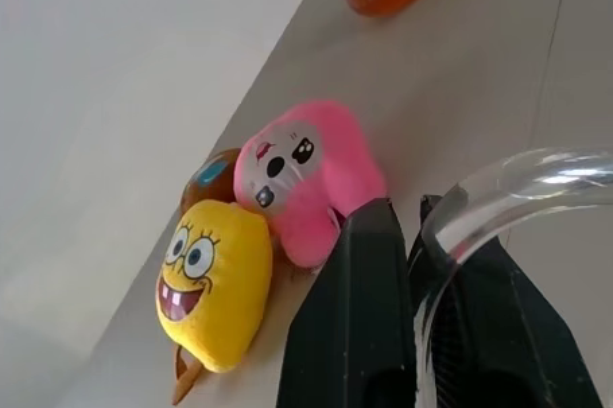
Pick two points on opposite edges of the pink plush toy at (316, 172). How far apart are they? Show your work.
Actual span ≈ 7.2 cm
Opposite edges: (267, 218), (361, 133)
Apparent span = √((361 - 267)² + (218 - 133)²) = 127 px
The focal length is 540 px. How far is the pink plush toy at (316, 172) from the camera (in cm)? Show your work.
Distance = focal length × actual span / apparent span = 540 × 7.2 / 127 = 30.6 cm
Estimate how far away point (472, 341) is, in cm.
6.4
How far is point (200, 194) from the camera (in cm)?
35.9
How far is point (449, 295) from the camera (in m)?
0.070
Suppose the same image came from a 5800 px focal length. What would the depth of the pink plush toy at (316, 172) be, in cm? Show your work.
Distance = focal length × actual span / apparent span = 5800 × 7.2 / 127 = 328.8 cm
